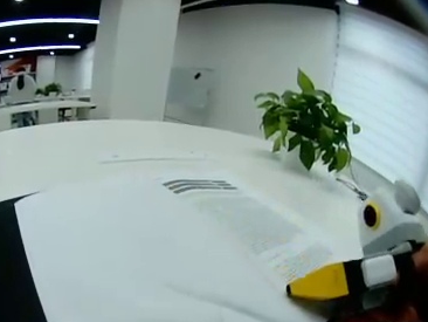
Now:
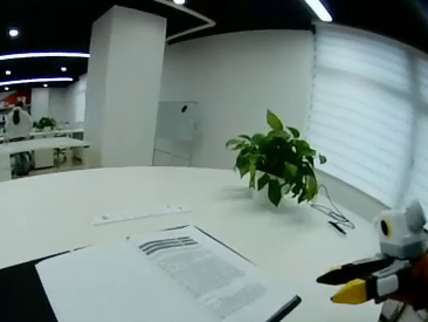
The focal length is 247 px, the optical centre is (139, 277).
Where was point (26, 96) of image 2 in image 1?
[31, 64]
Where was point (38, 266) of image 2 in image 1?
[18, 205]
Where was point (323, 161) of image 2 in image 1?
[356, 130]
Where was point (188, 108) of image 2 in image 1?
[202, 75]
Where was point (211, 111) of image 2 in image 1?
[226, 80]
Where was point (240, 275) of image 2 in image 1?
[299, 233]
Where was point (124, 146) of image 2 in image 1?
[133, 110]
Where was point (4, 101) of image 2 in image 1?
[8, 69]
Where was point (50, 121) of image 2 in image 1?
[56, 86]
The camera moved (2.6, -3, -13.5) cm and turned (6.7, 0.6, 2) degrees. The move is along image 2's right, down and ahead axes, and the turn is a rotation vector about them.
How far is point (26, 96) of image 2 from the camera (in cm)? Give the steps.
Same point in image 1: (31, 64)
Lens distortion: too large to triangulate
Depth ≈ 523.1 cm
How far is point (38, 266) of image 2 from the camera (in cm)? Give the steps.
Same point in image 1: (18, 205)
Lens distortion: too large to triangulate
Depth ≈ 40.3 cm
